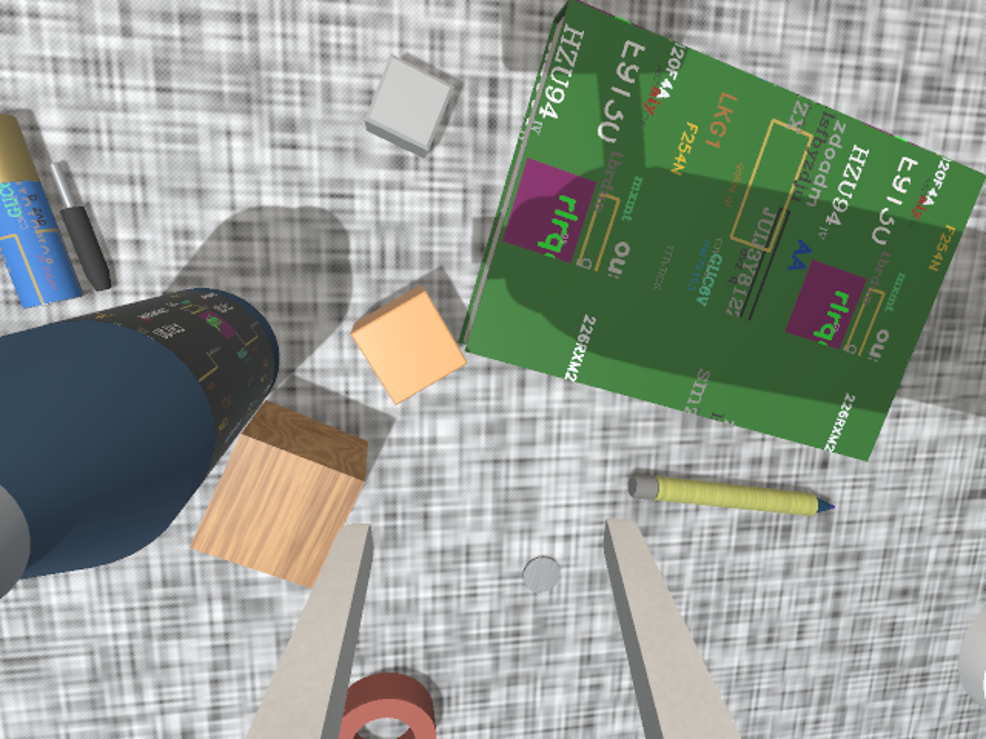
1. Which vertical way does the arm shift, in its camera's picture, to aim straight at the coin seen at (541, 575)?
down
2. Left or right of the gripper: the cube seen at (407, 345)?
left
3. Is the arm lined up on the bottle seen at (120, 424), give or take 34mm? True or false?
false
4. In your own frame, how far and which ways do you need to move to touch the spot at pixel (476, 633)?
left 5mm; down 215mm; forward 140mm
5. What's the forward offset of the bottle seen at (120, 424) from the fingertips along the tool axis?
43mm
6. Where is the cube seen at (284, 494) left-right relative to the gripper fingers, and how far?
left 79mm
